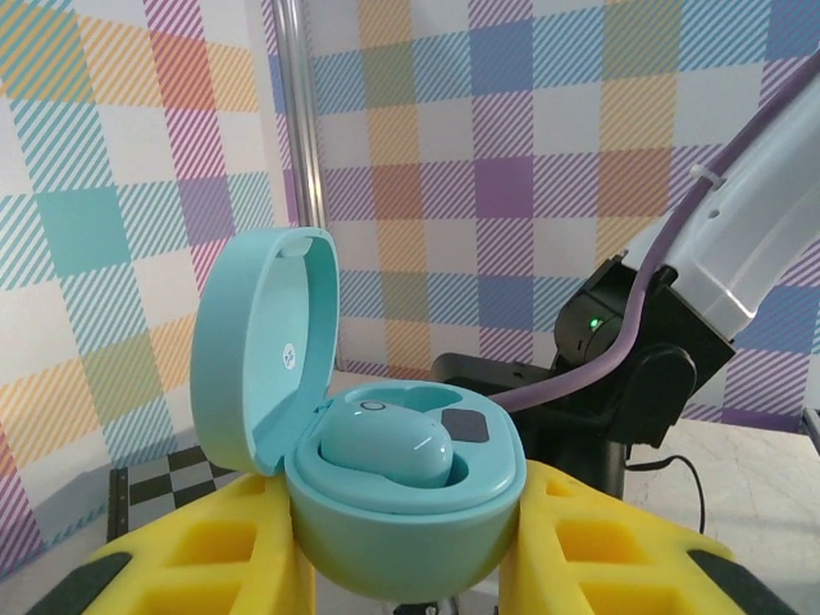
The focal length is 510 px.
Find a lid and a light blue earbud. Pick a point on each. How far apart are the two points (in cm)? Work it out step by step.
Lid: at (265, 327), depth ~ 8.6 cm
Light blue earbud: at (397, 442), depth ~ 7.3 cm
Gap across the image ~ 2.8 cm
Depth gap = 8.6 - 7.3 = 1.3 cm
Straight-line distance = sqrt(gap across the image**2 + depth gap**2) = sqrt(2.8**2 + 1.3**2) = 3.1 cm
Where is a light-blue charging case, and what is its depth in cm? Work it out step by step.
Position in the image: (386, 538)
Edge pixels: (206, 285), (490, 569)
Size in pixels = sqrt((490 - 206)**2 + (569 - 285)**2) = 402 px
Real size ~ 5.6 cm
Depth = focal length * real size / size in pixels = 510 * 5.6 / 402 = 7.1 cm
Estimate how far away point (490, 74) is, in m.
0.706
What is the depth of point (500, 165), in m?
0.737
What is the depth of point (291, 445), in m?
0.083
